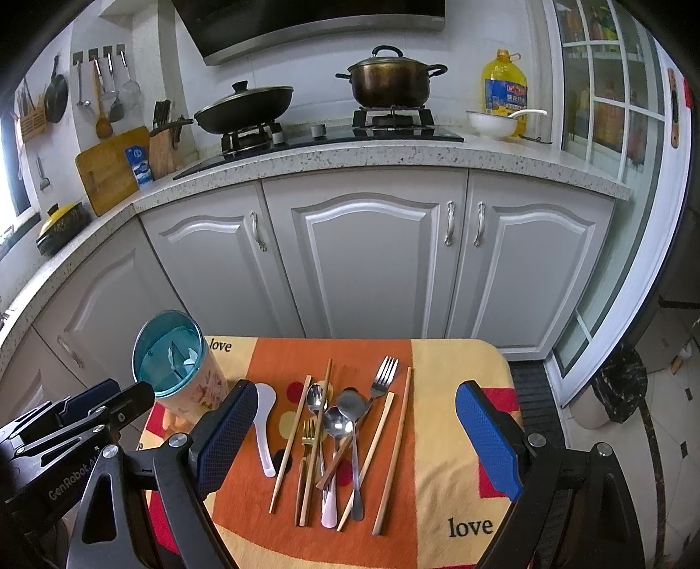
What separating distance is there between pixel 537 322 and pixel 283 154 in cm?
85.9

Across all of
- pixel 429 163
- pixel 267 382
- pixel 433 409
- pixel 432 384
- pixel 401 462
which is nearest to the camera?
pixel 401 462

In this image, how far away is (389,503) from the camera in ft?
0.831

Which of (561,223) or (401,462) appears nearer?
(401,462)

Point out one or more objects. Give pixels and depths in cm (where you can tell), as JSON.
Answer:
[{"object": "wok", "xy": [245, 107], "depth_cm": 54.2}, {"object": "white plastic spoon", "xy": [264, 420], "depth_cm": 33.7}, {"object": "black bin bag", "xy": [619, 385]}, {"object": "small gold fork", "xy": [308, 435], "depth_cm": 32.6}, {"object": "silver fork", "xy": [384, 372], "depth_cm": 38.7}, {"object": "pot", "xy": [389, 81], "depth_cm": 50.2}]

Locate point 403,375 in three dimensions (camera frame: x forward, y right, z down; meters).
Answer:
(0.384, 0.074, 0.095)

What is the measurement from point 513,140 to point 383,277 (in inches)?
23.72

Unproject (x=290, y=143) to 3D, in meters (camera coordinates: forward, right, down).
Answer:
(0.534, -0.145, -0.391)

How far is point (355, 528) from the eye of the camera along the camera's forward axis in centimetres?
23.3

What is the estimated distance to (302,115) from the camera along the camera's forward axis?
0.853 metres

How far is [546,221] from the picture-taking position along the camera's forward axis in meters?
0.495

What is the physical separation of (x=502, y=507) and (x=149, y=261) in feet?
3.346

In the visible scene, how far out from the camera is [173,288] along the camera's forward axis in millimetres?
797

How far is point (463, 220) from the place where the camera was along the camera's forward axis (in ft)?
1.766

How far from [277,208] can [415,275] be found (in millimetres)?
374

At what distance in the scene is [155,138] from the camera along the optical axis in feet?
2.261

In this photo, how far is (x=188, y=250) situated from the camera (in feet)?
2.211

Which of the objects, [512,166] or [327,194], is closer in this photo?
[512,166]
